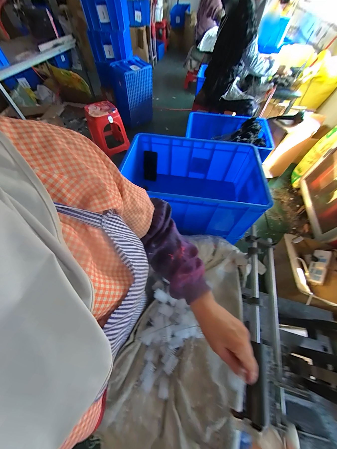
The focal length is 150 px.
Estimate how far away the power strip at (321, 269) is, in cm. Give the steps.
Edges: (324, 250), (313, 284)
Physical span ≈ 22.1 cm
Span in pixels = √((324 - 313)² + (284 - 250)²) = 36 px
Distance = focal length · physical span / span in pixels = 150 · 22.1 / 36 = 92.1 cm
